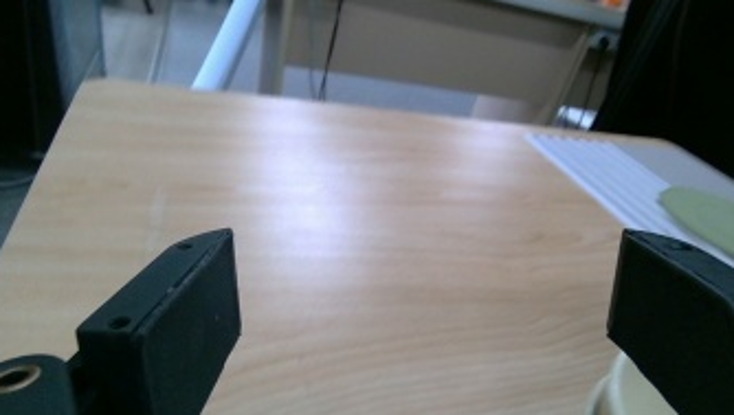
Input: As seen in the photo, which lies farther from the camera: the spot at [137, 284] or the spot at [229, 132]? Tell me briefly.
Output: Looks like the spot at [229, 132].
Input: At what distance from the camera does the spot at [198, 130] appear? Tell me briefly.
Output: Somewhere near 42.1 cm.
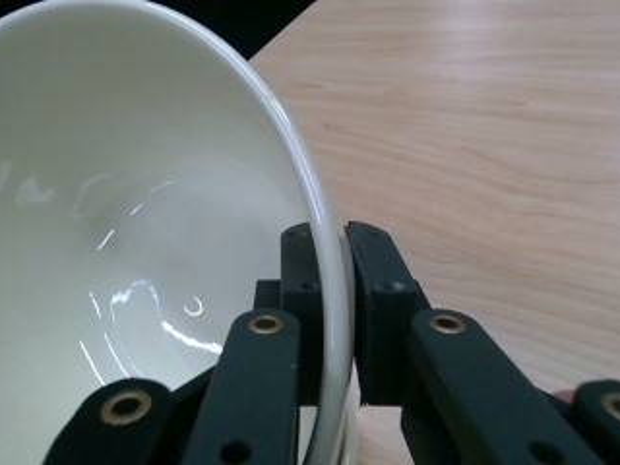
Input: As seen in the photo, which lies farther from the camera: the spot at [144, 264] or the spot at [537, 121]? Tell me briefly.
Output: Looks like the spot at [537, 121].
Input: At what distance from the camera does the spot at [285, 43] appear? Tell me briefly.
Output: Somewhere near 48.6 cm.
